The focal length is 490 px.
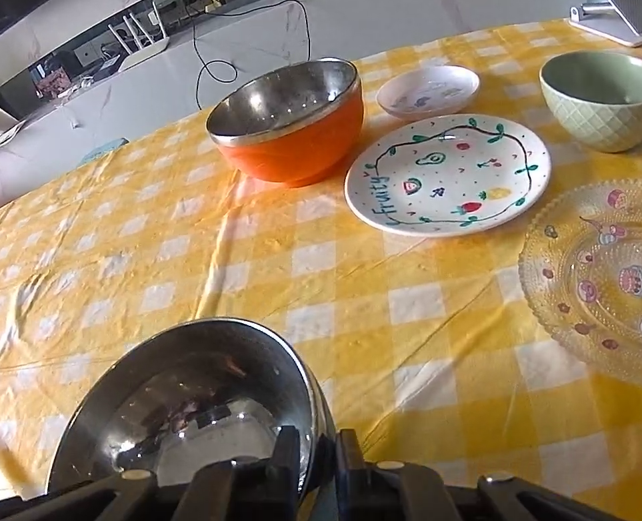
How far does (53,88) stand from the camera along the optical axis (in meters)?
1.738

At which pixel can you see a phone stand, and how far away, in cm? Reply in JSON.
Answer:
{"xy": [635, 22], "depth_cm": 38.7}

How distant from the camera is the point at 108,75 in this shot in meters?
1.532

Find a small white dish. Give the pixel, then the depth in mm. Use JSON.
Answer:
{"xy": [427, 90], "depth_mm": 440}

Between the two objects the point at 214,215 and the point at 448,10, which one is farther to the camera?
the point at 448,10

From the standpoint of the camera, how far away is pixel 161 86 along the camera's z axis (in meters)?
1.523

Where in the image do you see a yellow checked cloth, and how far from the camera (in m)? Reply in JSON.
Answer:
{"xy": [461, 340], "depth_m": 0.242}

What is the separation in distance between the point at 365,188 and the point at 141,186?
0.890ft

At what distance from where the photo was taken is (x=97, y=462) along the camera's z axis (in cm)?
16.7

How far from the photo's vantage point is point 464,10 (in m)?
1.359

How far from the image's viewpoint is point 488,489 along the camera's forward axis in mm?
80

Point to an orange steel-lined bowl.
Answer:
(289,122)

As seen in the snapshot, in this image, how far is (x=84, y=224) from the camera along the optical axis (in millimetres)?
492

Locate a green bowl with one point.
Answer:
(603, 95)

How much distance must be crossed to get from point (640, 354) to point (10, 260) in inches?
24.11

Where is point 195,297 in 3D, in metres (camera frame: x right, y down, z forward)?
(-0.086, 0.024, 0.336)

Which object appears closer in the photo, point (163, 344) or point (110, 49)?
point (163, 344)

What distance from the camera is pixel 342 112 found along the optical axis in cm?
33.7

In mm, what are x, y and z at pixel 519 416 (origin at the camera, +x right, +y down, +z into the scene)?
(88, 67, 201)

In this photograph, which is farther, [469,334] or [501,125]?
[501,125]

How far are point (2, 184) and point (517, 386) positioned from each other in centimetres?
209.1

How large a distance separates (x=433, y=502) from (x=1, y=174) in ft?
6.969
